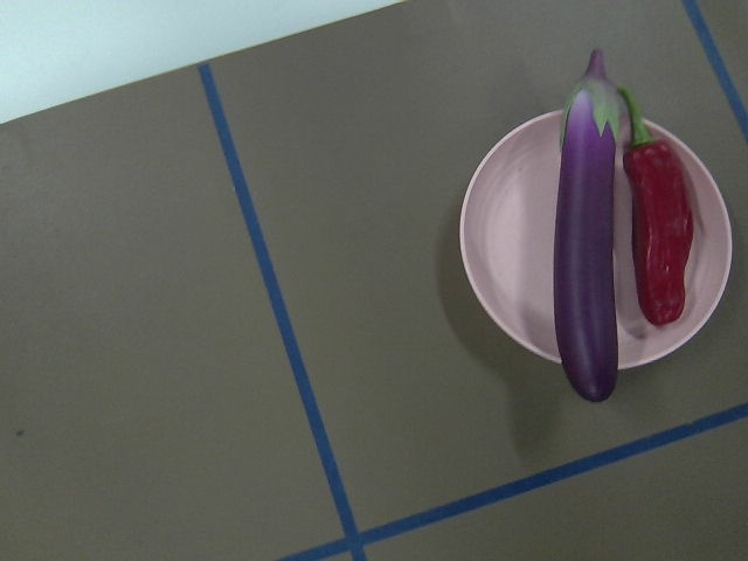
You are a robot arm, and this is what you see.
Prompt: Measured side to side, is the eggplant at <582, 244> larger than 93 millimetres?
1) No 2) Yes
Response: 1)

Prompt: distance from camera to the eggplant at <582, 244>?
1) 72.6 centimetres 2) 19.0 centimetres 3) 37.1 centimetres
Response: 3)

